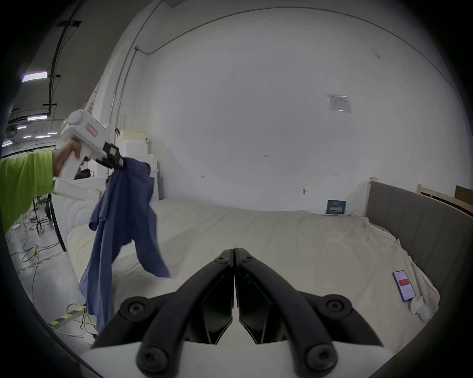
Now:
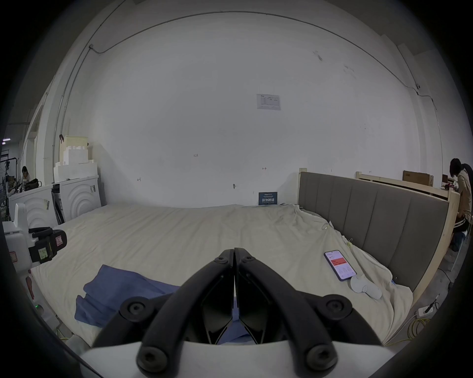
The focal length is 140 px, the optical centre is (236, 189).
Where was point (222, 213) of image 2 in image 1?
[292, 219]
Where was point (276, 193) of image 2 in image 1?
[344, 202]
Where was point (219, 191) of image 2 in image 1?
[288, 195]
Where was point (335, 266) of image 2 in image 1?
[401, 286]
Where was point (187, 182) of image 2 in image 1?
[256, 183]
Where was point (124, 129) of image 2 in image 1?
[187, 125]
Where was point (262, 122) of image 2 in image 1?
[334, 124]
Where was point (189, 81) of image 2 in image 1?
[254, 79]
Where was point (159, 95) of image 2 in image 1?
[224, 93]
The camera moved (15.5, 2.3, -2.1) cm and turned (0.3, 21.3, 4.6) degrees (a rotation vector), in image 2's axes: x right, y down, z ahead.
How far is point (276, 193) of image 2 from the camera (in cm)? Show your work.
In image 1: (344, 202)
Lens distortion: too large to triangulate
Depth by eye ≈ 125.9 cm
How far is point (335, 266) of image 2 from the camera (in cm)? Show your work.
In image 1: (401, 286)
Lens distortion: too large to triangulate
Depth by eye ≈ 38.0 cm
